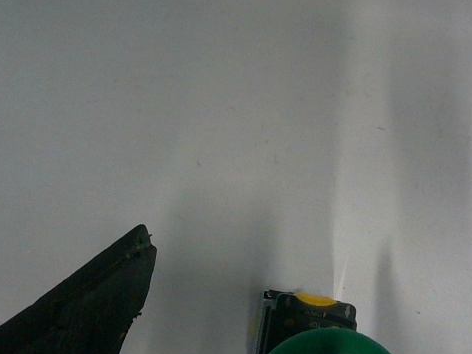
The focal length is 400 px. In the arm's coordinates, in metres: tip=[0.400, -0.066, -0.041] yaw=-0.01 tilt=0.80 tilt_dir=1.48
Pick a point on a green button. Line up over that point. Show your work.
Green button: pixel (318, 349)
Going straight down, the gripper lands at: (294, 246)
Error right in the picture ≈ -0.002 m
Error up in the picture ≈ -0.024 m
Picture right, in the arm's axes = (cos(yaw), sin(yaw)) = (cos(-0.01), sin(-0.01)) = (1.000, -0.010)
Picture up, in the arm's axes = (-sin(yaw), cos(yaw)) = (0.010, 1.000)
Move = error right * picture right + error up * picture up = -0.002 * (1.000, -0.010) + (-0.024) * (0.010, 1.000) = (-0.002, -0.024) m
Target = tip + move = (0.400, -0.066) + (-0.002, -0.024) = (0.398, -0.090) m
Length of the move = sqrt((-0.002)^2 + (-0.024)^2) = 0.024 m
Already lined up (within 0.02 m)? 0.024 >= 0.02, so no
